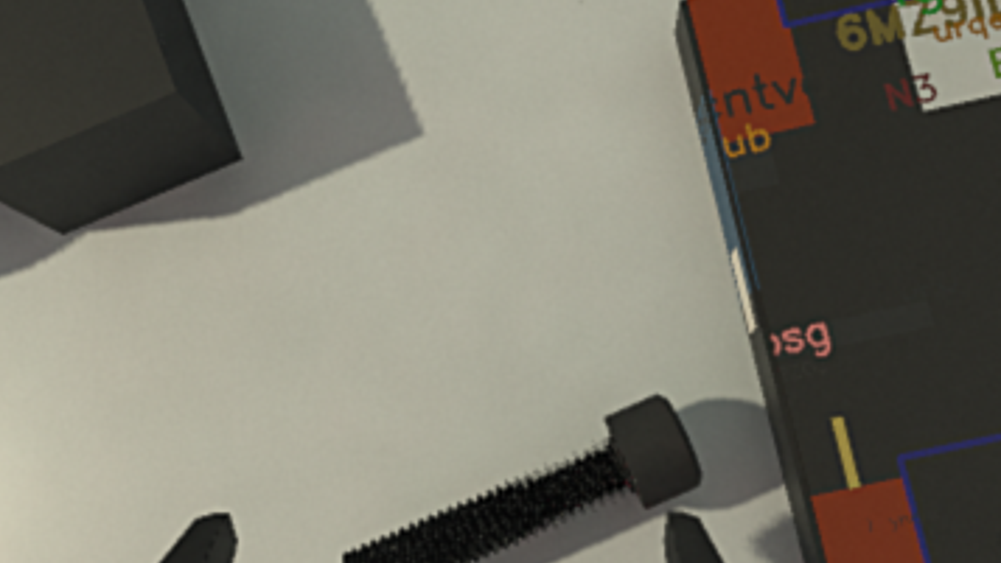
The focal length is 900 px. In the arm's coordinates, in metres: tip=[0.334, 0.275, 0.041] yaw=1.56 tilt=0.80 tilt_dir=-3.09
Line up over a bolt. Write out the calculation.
Bolt: at (503, 516)
Going straight down, the gripper lands at: (489, 524)
Error right in the image ≈ 0.002 m
Error up in the image ≈ 0.001 m
Image right, in the arm's axes = (cos(yaw), sin(yaw)) = (cos(1.56), sin(1.56)) = (0.011, 1.000)
Image up, in the arm's axes = (-sin(yaw), cos(yaw)) = (-1.000, 0.011)
Move = error right × image right + error up × image up = 0.002 × (0.011, 1.000) + 0.001 × (-1.000, 0.011) = (-0.001, 0.002) m
Target = tip + move = (0.334, 0.275) + (-0.001, 0.002) = (0.333, 0.277) m
Length of the move = √((-0.001)² + 0.002²) = 0.002 m
Lined up already (within 0.02 m)? 0.002 < 0.02, so yes
